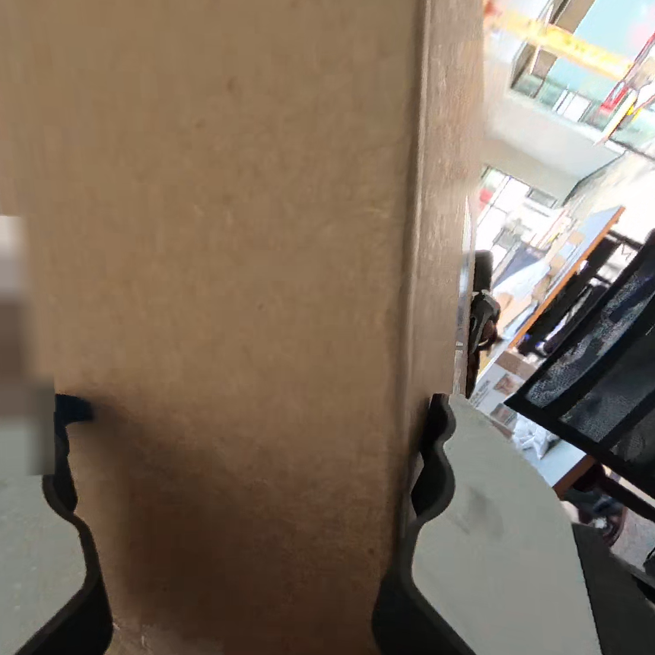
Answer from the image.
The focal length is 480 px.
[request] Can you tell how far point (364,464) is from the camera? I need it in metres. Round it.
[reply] 0.10
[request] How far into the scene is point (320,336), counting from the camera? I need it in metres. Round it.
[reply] 0.10
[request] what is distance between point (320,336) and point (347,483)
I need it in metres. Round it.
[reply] 0.03
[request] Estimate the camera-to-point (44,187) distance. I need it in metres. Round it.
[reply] 0.11
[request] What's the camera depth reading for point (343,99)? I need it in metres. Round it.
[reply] 0.09
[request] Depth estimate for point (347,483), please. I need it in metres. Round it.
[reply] 0.10
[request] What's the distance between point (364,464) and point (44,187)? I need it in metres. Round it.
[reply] 0.09
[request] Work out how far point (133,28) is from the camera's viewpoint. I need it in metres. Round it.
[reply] 0.10
